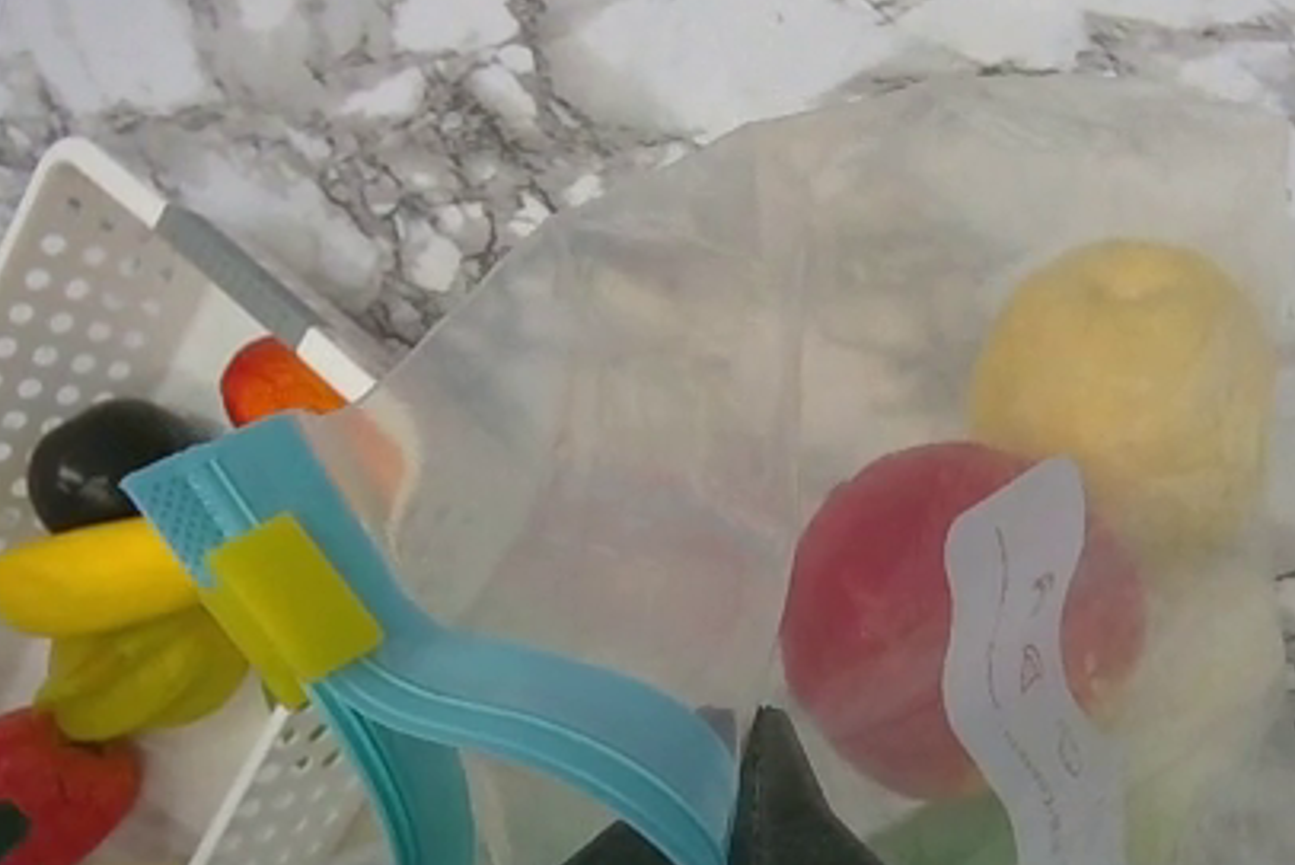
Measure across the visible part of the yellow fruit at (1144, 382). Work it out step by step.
Real size ≈ 8.8 cm
Endpoints: (1012, 294), (1261, 461)
Apparent size = √((1261 - 1012)² + (461 - 294)²) = 300 px
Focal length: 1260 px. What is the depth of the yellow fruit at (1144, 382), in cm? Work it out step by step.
Depth = focal length · real size / apparent size = 1260 · 8.8 / 300 = 37.0 cm
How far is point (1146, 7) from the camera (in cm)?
37.3
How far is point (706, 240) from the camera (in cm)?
42.6
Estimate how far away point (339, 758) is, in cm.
43.7
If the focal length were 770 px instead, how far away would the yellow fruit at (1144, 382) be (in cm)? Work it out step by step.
Depth = focal length · real size / apparent size = 770 · 8.8 / 300 = 22.6 cm
